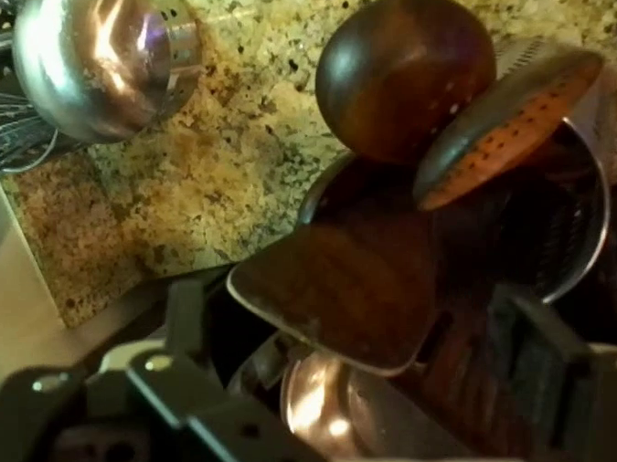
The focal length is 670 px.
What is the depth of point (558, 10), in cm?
42.7
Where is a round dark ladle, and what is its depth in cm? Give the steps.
Position in the image: (406, 75)
Edge pixels: (350, 16), (445, 118)
Size in the image = √((445 - 350)² + (118 - 16)²) = 139 px
Actual size ≈ 5.8 cm
Distance from the camera = focal length × actual size / size in the image = 670 × 5.8 / 139 = 28.0 cm
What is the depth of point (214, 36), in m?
0.55
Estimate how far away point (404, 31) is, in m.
0.27
